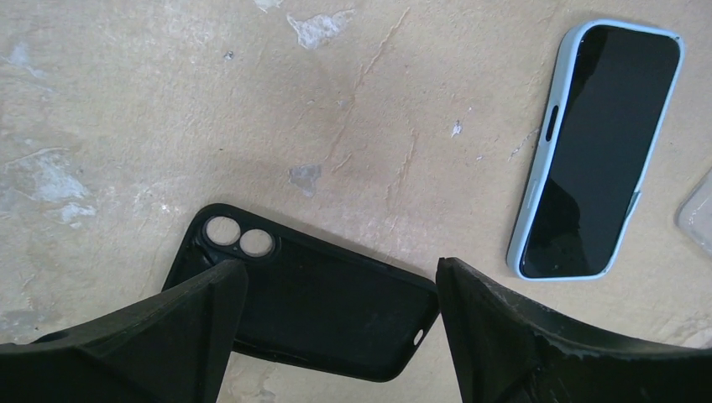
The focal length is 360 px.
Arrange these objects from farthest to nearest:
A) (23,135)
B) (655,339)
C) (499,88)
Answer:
1. (655,339)
2. (499,88)
3. (23,135)

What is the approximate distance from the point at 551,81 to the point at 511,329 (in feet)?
0.554

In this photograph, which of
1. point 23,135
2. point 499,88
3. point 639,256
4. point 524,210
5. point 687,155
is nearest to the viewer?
point 23,135

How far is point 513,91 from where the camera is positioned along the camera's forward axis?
0.195m

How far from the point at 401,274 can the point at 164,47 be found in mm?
164

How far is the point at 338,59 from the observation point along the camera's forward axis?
169 millimetres

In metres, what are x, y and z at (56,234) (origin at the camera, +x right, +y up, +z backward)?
(-0.142, -0.014, -0.167)

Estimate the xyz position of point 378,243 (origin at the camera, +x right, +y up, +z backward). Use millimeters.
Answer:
(10, -22, -207)

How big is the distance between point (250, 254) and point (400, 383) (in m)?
0.142

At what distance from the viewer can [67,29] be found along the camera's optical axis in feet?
0.466

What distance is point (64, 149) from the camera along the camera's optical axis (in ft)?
0.511

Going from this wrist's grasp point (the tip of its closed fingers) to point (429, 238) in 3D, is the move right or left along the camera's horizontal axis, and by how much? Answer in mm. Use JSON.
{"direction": "right", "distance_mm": 48}

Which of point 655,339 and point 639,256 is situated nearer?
point 639,256

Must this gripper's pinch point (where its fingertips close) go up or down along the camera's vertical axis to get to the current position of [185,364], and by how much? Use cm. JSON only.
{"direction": "down", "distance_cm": 1.8}

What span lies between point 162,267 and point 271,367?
3.54 inches

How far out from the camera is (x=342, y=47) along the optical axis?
6.61 inches

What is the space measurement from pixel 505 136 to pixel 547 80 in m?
0.037

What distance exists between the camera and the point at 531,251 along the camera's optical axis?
0.219 metres

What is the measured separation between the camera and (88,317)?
0.601ft

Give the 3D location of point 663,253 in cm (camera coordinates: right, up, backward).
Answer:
(22.6, -3.7, -26.7)

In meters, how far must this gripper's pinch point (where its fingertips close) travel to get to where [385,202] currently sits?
0.062

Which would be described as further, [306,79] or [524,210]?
[524,210]

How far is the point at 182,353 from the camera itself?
94 mm

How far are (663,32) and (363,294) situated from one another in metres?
0.217

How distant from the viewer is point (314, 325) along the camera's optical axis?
21.2 centimetres

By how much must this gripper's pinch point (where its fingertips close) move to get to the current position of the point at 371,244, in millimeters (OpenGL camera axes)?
(13, 2, -58)

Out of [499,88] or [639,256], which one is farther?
[639,256]
